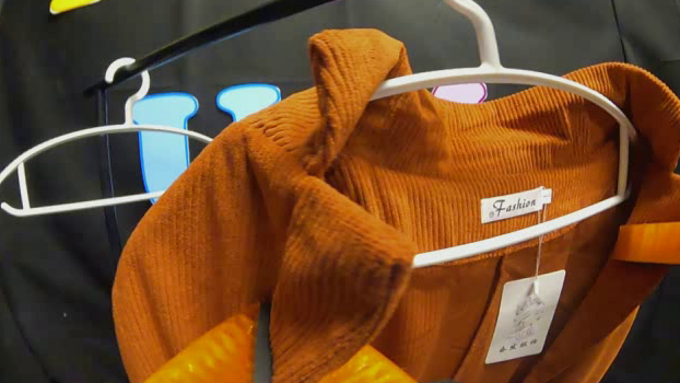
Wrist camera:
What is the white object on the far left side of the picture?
It is an empty clothes hanger.
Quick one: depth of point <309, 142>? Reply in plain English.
In this image, the depth of point <309, 142> is roughly 4.8 inches.
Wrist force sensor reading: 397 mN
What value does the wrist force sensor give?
The wrist force sensor reads 397 mN.
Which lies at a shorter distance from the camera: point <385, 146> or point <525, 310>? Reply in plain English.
Out of point <385, 146> and point <525, 310>, closest to the camera is point <385, 146>.
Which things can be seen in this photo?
There is an orange-brown corduroy garment with a label and a tag, two white hangers, a black rail, light blue shapes on a dark backdrop, and orange gripper fingers.
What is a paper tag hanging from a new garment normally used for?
It is normally used to show details such as the brand, size or price.
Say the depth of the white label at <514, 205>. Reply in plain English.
The estimated depth of the white label at <514, 205> from the camera is 7.8 inches.
